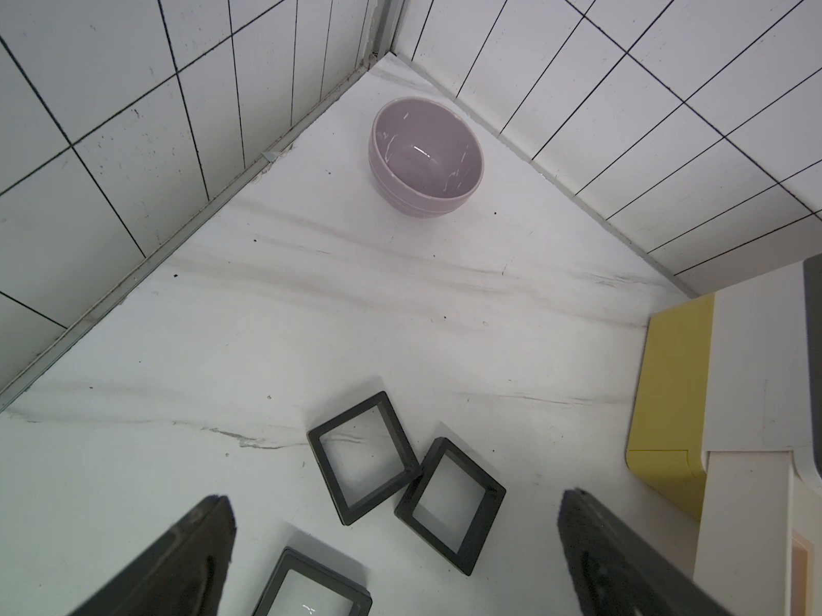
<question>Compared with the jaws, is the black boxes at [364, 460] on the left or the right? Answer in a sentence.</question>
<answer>The lateral correction needed for the black boxes at [364, 460] is to the left.</answer>
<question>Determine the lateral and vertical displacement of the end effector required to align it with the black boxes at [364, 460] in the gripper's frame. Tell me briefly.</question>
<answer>Move the gripper 17 mm left and 142 mm down.</answer>
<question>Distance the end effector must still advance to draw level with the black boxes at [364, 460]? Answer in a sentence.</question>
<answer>Ignoring sideways offset, the black boxes at [364, 460] are ahead of the fingertips along the gripper's pointing direction by 138 mm.</answer>
